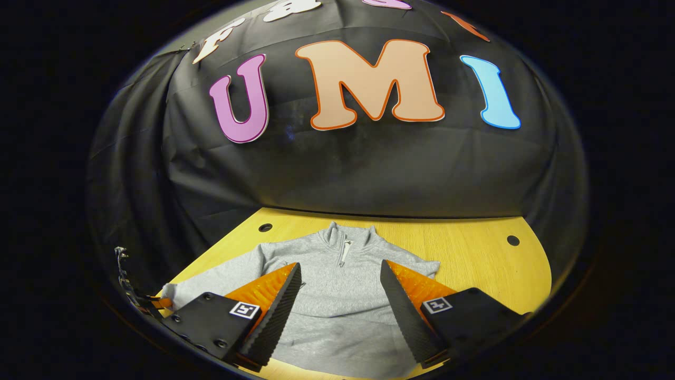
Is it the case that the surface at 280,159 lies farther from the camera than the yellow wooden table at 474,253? yep
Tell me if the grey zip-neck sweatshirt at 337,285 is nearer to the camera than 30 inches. yep
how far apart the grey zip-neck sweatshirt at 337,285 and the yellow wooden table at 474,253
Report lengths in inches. 15.5 inches
